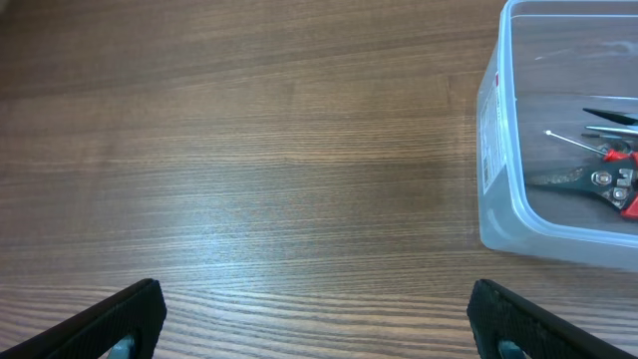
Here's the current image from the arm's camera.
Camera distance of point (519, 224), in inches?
Close to 7.4 in.

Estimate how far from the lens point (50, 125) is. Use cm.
Estimated at 38.4 cm.

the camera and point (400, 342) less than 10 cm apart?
No.

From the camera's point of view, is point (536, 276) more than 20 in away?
No.

